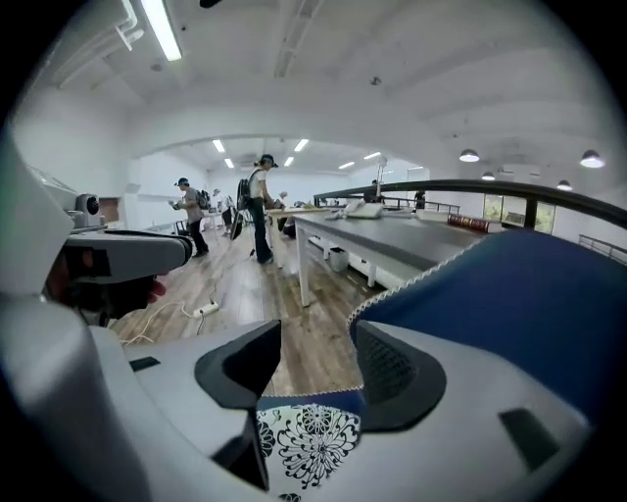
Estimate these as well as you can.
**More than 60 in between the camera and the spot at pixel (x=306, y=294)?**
No.

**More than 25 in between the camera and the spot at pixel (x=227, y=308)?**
Yes.

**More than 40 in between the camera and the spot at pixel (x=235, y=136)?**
Yes.

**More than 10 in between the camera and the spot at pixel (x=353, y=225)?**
Yes.

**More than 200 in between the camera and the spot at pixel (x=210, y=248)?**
No.

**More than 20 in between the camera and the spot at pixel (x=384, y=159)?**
Yes.

